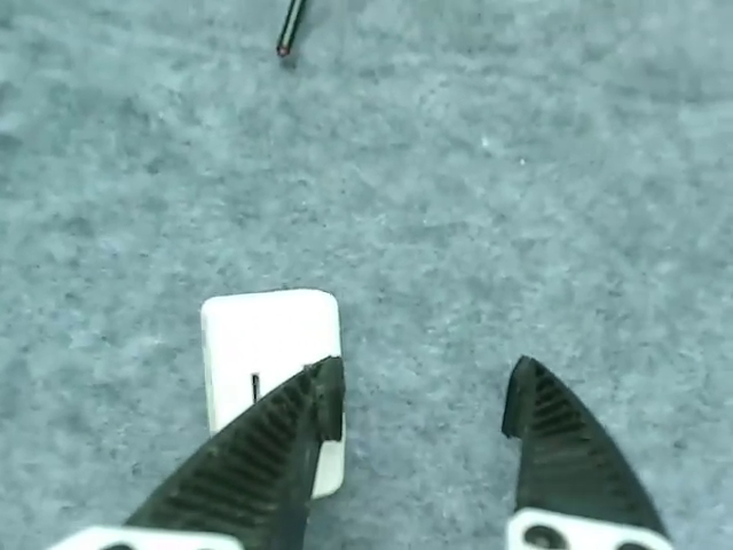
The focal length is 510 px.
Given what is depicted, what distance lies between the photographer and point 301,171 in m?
0.130

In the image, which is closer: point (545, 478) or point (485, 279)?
point (545, 478)

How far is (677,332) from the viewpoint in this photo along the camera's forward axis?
0.437 feet

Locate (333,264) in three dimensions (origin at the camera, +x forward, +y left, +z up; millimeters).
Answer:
(133, 12, 3)

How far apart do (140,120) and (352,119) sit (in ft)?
0.174

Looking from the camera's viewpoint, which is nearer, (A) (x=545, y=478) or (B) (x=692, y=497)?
(A) (x=545, y=478)

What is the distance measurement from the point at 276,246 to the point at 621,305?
0.090 m

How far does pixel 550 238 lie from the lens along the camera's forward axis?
131 millimetres

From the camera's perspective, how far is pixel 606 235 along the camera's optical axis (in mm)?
131

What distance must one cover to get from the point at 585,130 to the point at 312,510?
121 mm

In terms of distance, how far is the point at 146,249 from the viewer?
0.133 meters

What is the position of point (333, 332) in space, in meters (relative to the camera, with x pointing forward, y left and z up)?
(0.130, 0.012, -0.014)

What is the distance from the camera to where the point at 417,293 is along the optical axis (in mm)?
133

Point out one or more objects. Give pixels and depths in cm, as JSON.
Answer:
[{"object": "white outlet socket", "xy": [269, 344], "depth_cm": 12.9}]

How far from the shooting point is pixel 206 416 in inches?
5.40

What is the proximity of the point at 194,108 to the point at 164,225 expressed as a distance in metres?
0.030

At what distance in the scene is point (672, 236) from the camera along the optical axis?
0.430ft
